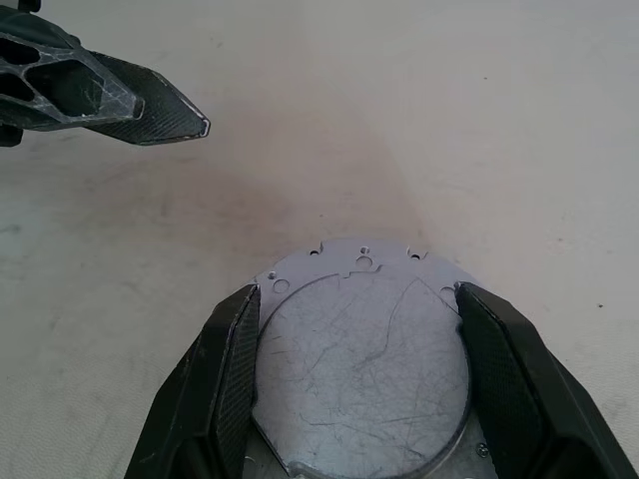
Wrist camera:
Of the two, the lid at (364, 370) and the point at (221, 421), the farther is the lid at (364, 370).
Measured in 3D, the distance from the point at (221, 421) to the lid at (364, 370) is 36 mm.
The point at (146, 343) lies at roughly 122 mm from the camera.
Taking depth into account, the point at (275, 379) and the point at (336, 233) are 63 mm apart.
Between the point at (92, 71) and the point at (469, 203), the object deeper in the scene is the point at (469, 203).
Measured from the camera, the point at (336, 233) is 141 mm away.
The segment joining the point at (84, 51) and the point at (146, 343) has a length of 83 mm.
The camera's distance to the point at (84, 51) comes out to 91 mm.
